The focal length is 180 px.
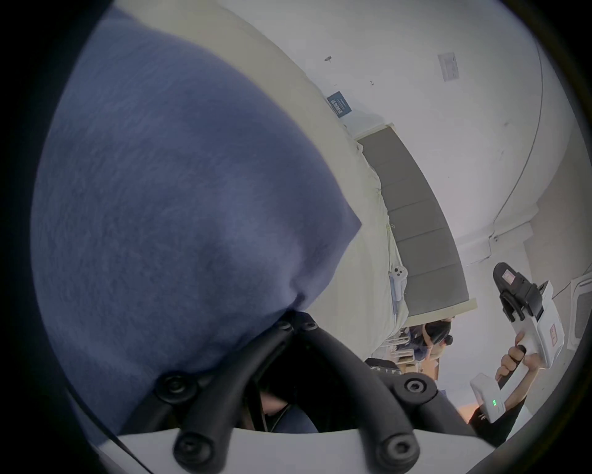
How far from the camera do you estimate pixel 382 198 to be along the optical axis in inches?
29.85

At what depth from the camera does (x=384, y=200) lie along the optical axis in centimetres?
79.3

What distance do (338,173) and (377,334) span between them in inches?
14.50

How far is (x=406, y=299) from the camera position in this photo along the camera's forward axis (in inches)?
23.17

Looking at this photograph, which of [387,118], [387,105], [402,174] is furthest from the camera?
[387,118]

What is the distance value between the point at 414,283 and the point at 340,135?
0.652m

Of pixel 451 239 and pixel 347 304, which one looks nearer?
pixel 347 304

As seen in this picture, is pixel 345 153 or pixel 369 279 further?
pixel 345 153

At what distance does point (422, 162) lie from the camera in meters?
1.295

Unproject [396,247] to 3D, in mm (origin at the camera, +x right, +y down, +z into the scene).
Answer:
(425, 44, 661)

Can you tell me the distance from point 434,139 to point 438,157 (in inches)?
9.96

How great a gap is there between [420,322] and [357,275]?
0.551 metres

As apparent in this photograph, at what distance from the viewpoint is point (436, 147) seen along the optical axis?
1111 mm

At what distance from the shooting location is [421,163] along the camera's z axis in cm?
131.2

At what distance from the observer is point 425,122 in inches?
35.82

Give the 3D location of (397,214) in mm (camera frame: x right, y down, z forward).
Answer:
(474, -109, 731)

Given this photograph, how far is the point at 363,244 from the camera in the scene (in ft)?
1.193

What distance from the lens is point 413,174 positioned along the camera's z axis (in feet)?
2.420

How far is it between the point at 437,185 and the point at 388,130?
1226 mm

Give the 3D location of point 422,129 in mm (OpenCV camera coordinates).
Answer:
(1003, -864, 976)

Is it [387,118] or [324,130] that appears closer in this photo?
[324,130]

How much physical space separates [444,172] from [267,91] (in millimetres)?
2074

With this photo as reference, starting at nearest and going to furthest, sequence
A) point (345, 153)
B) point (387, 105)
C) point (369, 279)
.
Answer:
point (369, 279), point (345, 153), point (387, 105)
